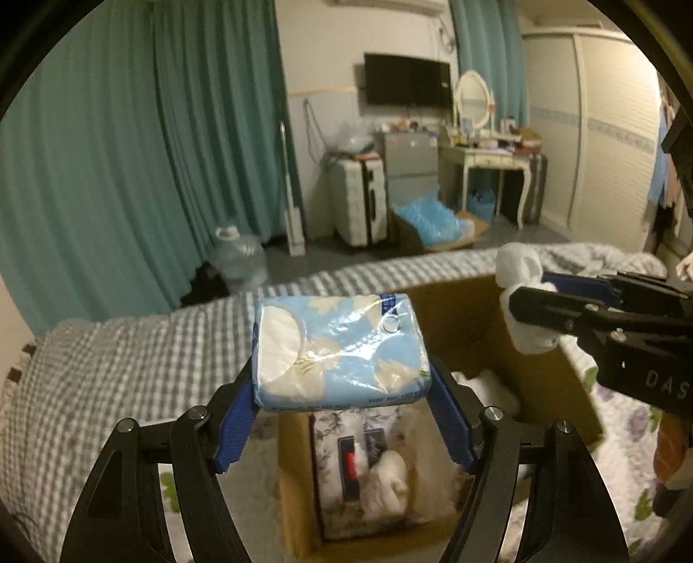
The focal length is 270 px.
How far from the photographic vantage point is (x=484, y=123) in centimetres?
172.4

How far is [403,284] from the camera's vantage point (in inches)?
14.52

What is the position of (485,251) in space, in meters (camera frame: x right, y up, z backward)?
(0.263, 0.075, -0.446)

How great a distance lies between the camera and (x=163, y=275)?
1284 millimetres

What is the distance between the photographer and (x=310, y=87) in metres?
1.462

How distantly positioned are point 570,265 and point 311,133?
5.907ft

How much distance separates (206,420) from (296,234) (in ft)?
6.273

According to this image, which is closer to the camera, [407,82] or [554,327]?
[554,327]

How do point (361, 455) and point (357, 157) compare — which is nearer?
point (361, 455)

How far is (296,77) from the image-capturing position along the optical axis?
4.597ft

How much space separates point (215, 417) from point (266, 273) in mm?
1498

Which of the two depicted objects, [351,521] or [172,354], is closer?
[351,521]

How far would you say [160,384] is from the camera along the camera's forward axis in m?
0.261

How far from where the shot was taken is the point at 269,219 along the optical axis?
2.005 metres

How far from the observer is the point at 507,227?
1.975 m

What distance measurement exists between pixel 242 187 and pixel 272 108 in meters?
0.644

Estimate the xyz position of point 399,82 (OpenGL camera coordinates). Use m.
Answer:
(0.406, 1.522, -1.480)
